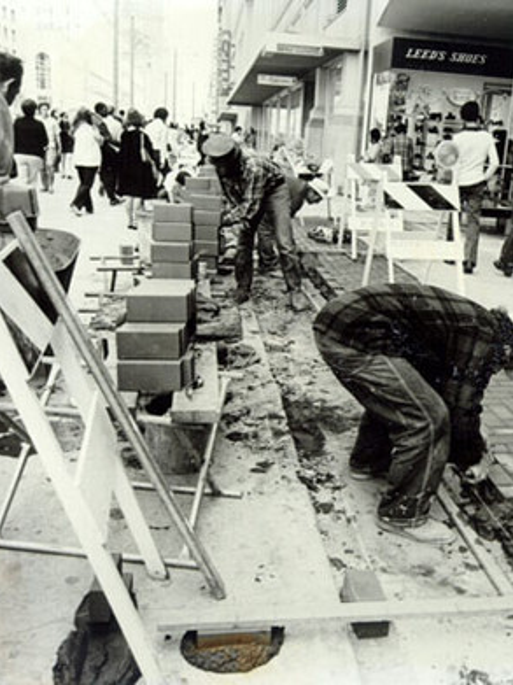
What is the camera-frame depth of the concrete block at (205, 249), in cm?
827.3
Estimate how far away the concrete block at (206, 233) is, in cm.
826.6
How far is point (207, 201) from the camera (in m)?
8.219
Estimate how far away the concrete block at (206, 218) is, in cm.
816.4
